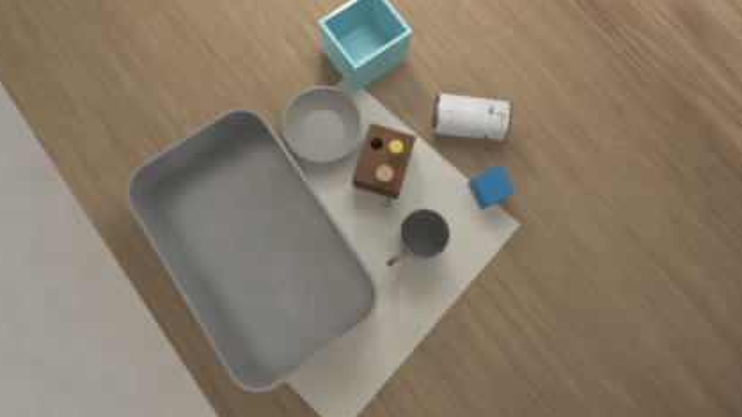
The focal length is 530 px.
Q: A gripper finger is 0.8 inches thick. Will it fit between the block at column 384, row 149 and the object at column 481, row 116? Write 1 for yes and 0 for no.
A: 1
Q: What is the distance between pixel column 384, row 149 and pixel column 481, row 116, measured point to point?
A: 6.6 inches
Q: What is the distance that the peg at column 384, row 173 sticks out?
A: 0.4 inches
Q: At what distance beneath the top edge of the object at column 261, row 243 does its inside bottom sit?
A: 4.0 inches
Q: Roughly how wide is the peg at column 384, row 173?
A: 1.0 inches
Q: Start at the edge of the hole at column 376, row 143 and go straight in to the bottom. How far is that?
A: 1.1 inches
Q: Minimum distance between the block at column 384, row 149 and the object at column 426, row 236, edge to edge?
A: 1.4 inches
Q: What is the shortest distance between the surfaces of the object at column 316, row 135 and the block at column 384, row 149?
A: 0.4 inches
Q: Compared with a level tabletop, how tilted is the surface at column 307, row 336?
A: 0 degrees
